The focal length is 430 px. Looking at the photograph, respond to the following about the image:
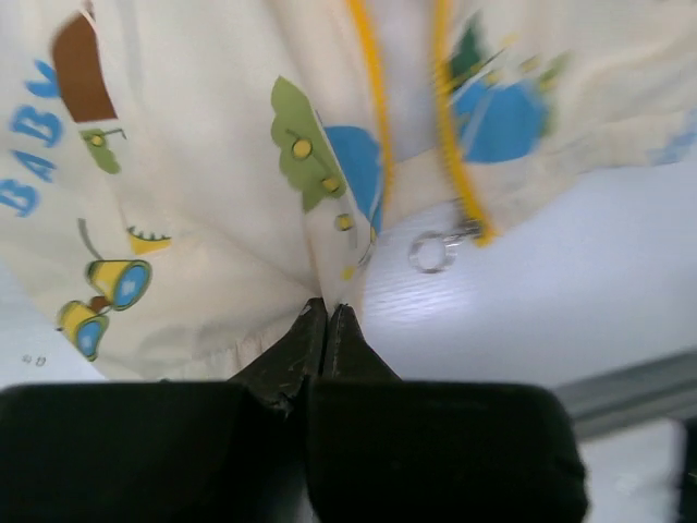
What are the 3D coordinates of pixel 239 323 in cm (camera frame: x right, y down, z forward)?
(-4.0, 2.1, 15.7)

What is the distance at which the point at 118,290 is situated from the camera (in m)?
0.16

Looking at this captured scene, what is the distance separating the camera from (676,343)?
0.898 feet

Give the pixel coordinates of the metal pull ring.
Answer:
[432,253]

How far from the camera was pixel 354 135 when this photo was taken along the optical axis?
15.7 cm

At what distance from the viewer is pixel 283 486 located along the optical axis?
0.06 m

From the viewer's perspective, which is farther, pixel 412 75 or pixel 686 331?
pixel 686 331

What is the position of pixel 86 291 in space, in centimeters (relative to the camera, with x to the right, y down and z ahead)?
(-9.9, 1.0, 16.0)

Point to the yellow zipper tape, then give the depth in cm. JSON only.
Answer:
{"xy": [377, 96], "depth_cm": 17.8}

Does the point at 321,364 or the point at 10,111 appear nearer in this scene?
the point at 321,364

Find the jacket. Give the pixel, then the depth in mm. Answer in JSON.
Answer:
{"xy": [219, 196], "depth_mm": 149}

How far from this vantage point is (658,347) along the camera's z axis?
0.887 feet

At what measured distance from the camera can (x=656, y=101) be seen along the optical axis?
0.20 m

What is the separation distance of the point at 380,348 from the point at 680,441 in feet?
0.77

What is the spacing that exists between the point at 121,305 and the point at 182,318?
0.02 metres

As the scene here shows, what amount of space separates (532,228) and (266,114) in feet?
0.51

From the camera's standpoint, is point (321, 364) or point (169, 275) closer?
point (321, 364)

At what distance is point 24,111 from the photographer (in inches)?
5.58

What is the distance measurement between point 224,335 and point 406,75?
13.1cm

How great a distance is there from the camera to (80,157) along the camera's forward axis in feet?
0.49
